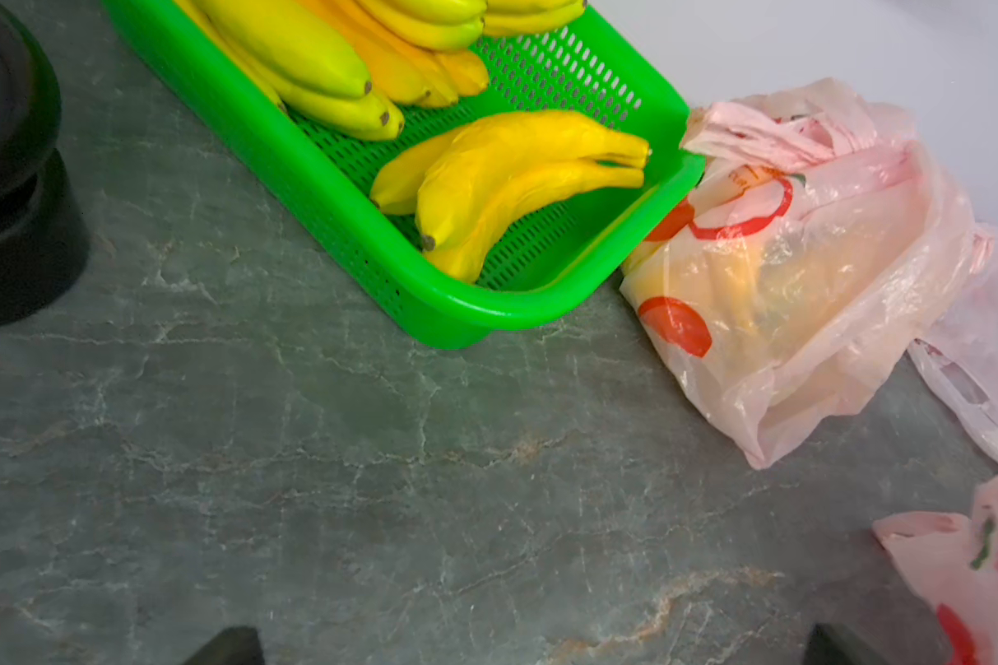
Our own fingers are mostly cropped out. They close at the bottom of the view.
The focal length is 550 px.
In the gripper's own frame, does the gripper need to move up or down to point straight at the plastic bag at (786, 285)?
down
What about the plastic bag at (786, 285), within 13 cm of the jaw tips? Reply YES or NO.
NO
